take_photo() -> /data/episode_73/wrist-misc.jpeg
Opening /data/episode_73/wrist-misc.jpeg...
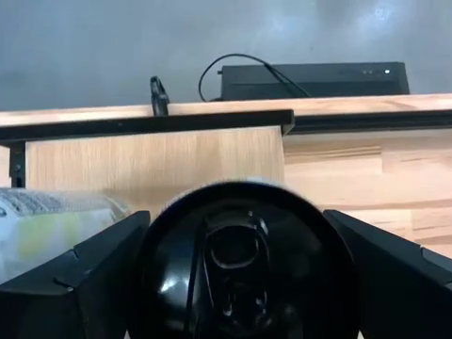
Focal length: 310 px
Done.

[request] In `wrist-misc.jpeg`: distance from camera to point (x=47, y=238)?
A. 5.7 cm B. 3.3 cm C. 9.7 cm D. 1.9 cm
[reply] C
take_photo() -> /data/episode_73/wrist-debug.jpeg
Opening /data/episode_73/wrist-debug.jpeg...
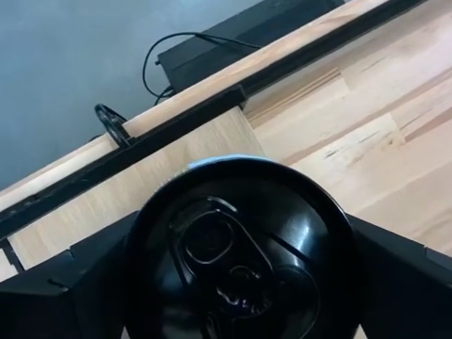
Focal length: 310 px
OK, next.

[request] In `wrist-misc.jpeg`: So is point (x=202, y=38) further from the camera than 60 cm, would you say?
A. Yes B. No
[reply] A
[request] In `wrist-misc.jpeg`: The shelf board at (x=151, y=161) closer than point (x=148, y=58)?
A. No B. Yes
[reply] B
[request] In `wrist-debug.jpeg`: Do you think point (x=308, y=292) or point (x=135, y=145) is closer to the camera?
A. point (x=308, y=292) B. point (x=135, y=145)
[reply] A
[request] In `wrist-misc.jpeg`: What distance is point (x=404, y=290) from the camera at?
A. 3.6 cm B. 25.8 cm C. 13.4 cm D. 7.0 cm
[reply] D
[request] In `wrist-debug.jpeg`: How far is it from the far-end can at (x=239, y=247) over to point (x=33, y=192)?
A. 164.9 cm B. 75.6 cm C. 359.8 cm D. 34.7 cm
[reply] D
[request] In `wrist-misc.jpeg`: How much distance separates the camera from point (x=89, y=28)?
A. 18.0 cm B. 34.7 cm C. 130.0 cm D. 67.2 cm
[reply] C
